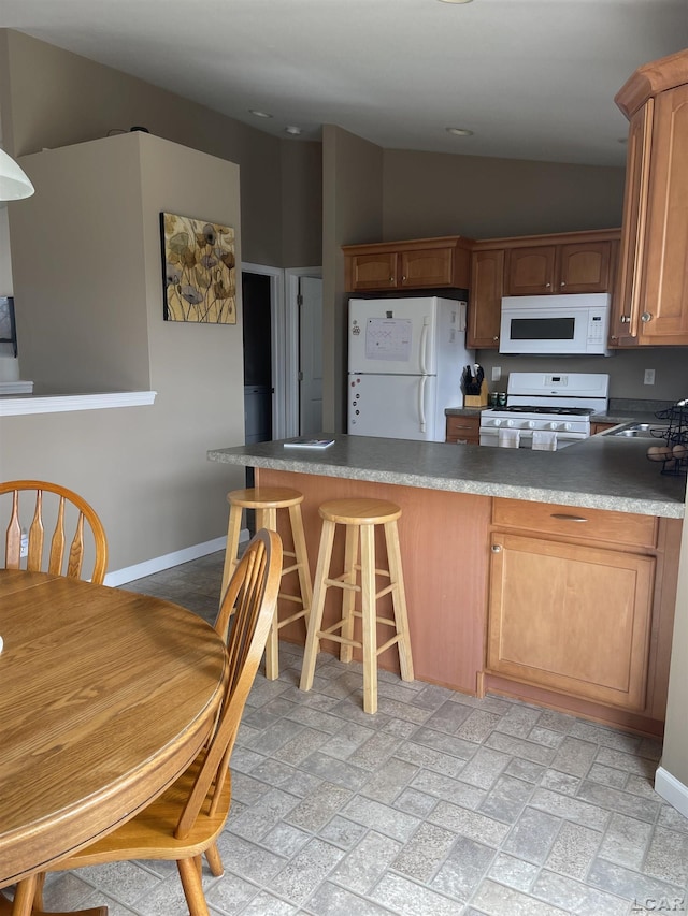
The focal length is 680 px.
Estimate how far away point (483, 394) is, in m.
5.195
